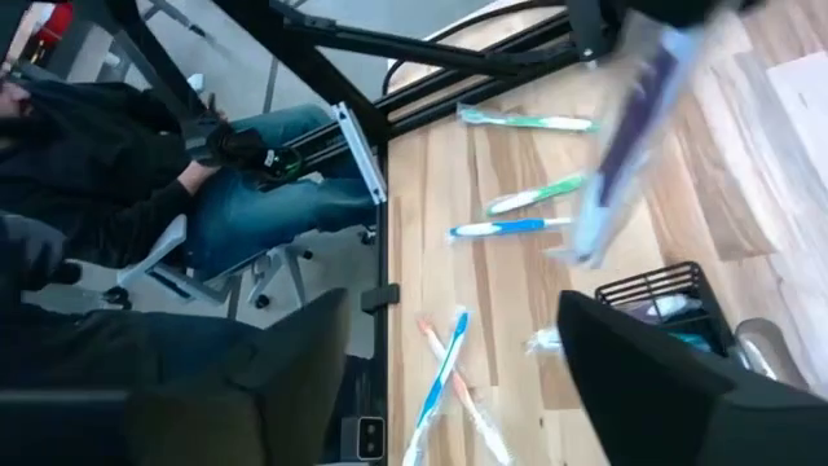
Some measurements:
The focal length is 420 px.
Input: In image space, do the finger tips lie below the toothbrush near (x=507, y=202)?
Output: Yes
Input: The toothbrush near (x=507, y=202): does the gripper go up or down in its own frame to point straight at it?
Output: Down
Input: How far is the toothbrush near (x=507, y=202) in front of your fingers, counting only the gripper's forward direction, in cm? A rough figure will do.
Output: Approximately 39 cm
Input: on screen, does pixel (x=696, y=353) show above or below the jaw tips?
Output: Below
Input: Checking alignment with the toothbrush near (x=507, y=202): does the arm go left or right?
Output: Right
